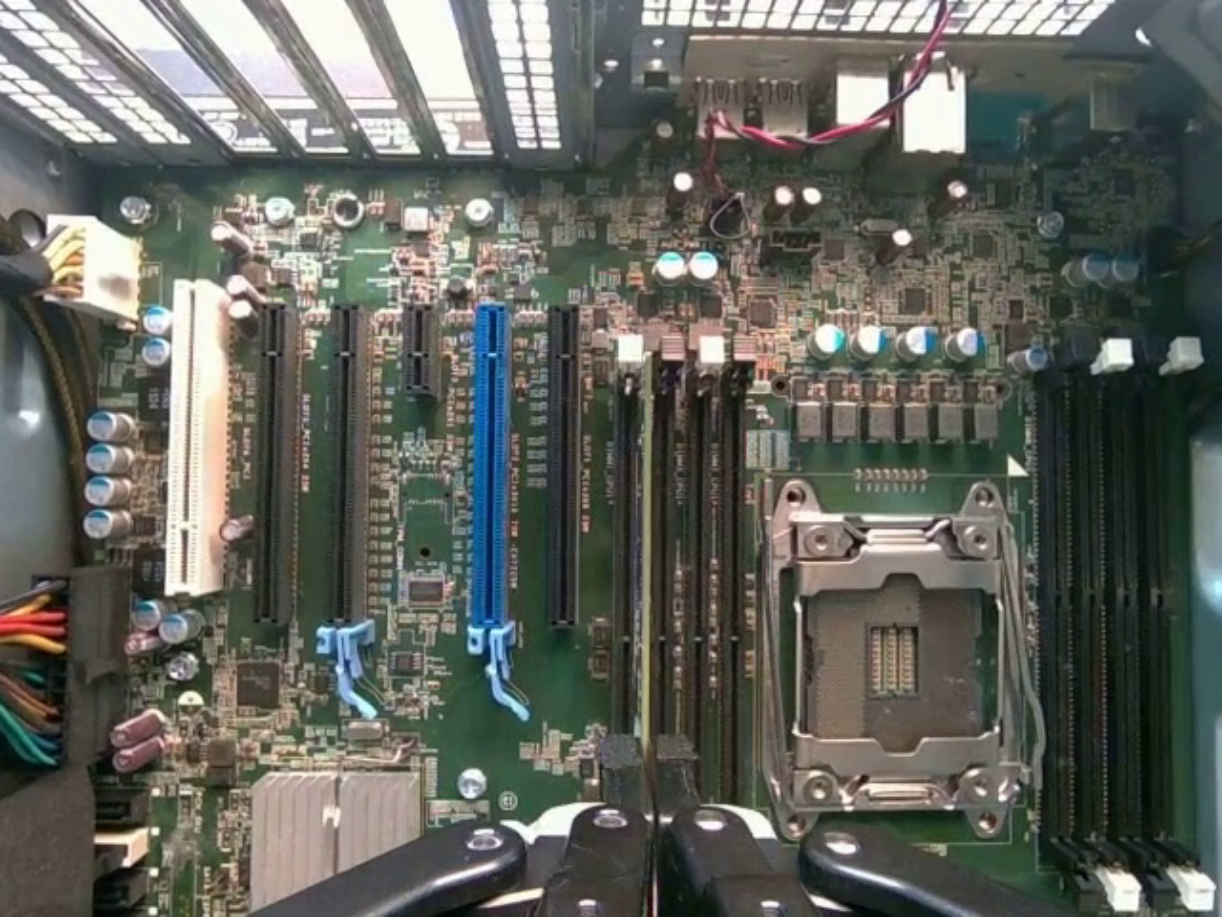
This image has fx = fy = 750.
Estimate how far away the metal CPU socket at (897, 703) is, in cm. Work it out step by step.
Real span: about 8.3 cm
Edge pixels: (896, 810), (899, 515)
Apparent span = sqrt((899 - 896)^2 + (810 - 515)^2) = 295 px
Depth = focal length * real span / apparent span = 750 * 8.3 / 295 = 21.1 cm
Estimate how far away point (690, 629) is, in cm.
21.4
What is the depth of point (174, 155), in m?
0.212
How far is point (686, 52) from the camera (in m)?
0.193
